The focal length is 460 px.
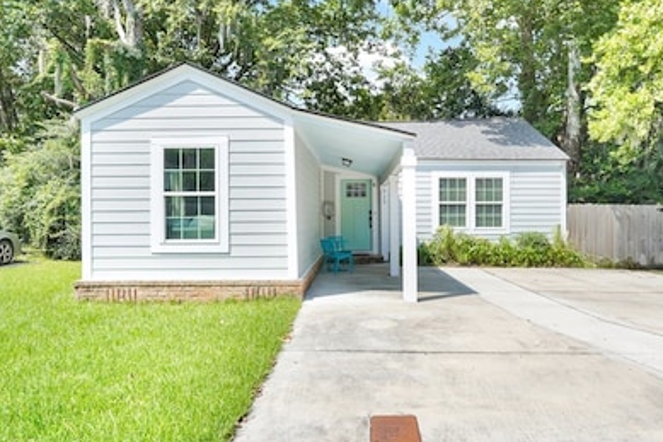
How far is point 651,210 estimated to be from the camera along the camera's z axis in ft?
37.4

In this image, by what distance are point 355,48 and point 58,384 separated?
17.5 meters

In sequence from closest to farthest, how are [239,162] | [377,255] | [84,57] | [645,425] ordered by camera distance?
[645,425] < [239,162] < [377,255] < [84,57]

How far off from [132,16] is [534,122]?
48.7 ft

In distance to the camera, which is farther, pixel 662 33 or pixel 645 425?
pixel 662 33

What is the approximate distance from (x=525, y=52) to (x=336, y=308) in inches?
457

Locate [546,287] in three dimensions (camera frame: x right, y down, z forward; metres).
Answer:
(4.08, 1.26, 8.55)

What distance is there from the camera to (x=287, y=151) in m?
7.07

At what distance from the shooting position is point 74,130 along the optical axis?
13.5 m

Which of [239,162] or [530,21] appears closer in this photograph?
[239,162]

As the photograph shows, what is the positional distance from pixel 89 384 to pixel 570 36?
50.7 ft

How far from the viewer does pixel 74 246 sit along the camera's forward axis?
12.9 meters

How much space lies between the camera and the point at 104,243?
7.28 metres

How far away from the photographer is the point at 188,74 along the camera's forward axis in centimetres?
713

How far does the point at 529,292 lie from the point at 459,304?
1.83 meters

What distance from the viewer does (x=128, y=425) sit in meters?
2.99

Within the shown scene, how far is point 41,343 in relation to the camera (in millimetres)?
4920

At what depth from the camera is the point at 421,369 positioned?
4189mm

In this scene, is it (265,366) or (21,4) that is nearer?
(265,366)

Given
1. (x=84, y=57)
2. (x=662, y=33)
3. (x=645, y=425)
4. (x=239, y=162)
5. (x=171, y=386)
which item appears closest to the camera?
(x=645, y=425)

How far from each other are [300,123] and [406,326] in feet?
11.3

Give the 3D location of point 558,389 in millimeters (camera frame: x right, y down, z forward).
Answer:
(1841, 1362, 3653)

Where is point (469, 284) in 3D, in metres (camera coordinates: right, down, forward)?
(2.76, 1.25, 9.03)
